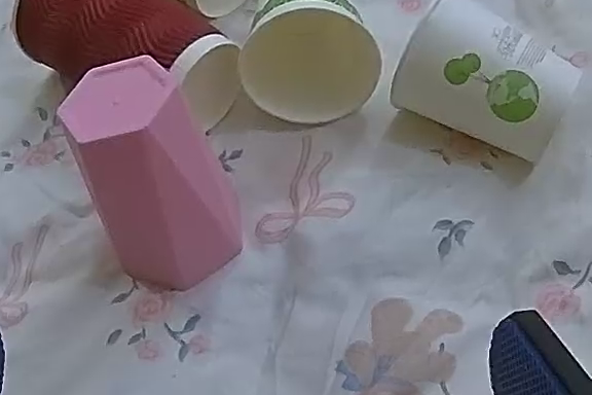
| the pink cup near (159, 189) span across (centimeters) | 5.6 |
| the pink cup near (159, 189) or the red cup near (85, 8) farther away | red cup |
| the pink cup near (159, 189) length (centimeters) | 10.9 |
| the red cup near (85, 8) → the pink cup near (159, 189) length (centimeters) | 14.1 |
